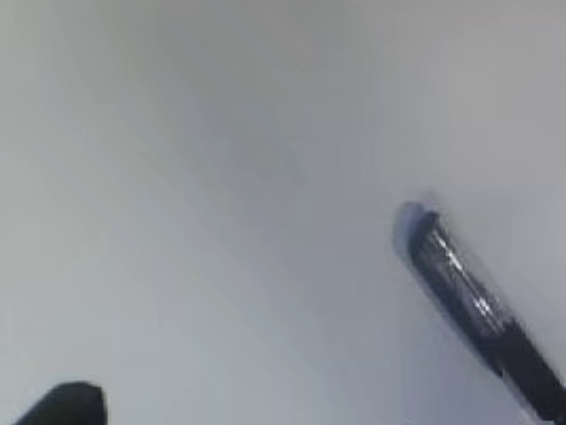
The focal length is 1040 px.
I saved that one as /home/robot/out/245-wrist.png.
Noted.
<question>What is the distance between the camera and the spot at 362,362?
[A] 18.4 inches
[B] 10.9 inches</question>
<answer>B</answer>
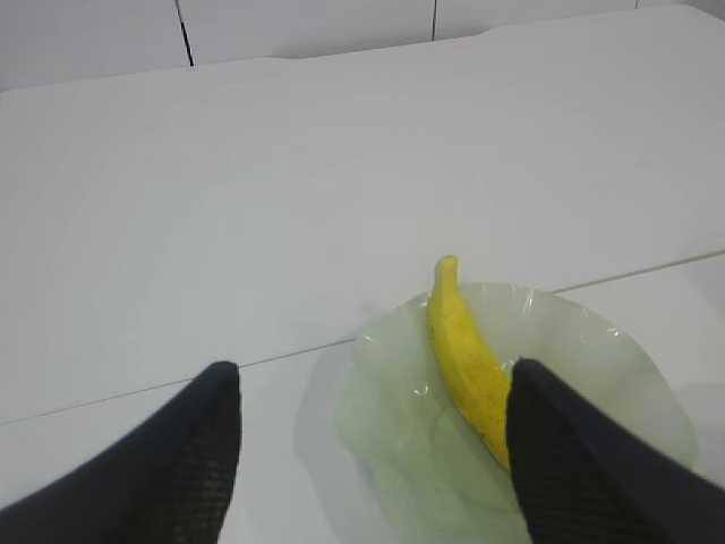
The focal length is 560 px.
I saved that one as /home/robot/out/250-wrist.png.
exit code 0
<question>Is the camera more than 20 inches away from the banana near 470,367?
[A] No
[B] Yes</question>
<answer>A</answer>
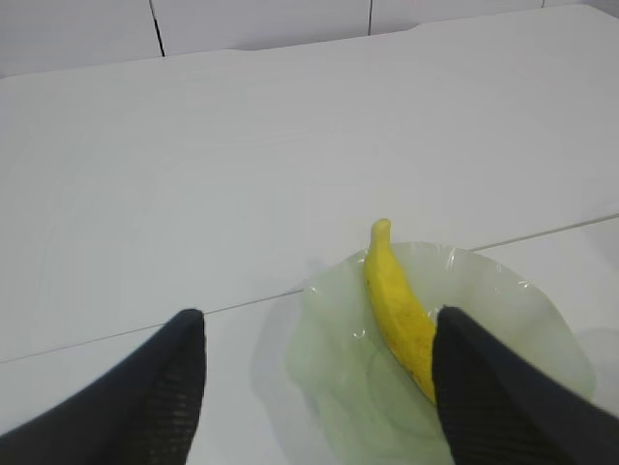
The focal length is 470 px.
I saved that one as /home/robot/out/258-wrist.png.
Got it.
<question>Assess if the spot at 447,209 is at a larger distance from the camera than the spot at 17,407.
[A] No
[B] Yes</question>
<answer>B</answer>
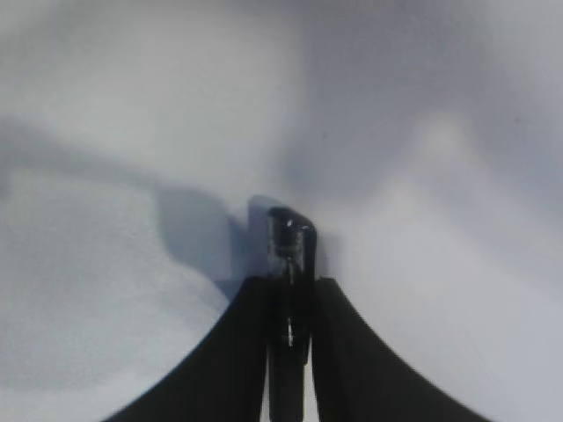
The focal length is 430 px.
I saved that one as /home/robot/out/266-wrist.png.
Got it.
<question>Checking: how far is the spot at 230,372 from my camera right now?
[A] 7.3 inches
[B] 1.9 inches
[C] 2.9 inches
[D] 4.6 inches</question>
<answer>C</answer>
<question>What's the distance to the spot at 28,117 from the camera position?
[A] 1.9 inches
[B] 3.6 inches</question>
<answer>B</answer>
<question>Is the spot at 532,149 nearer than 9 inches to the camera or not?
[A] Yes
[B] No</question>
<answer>A</answer>
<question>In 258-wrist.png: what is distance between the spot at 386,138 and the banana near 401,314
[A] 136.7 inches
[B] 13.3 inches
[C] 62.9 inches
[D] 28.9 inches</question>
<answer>B</answer>
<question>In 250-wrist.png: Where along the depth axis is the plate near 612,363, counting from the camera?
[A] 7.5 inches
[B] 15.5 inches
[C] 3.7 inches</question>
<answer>B</answer>
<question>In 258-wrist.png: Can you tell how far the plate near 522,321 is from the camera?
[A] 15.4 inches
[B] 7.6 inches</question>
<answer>A</answer>
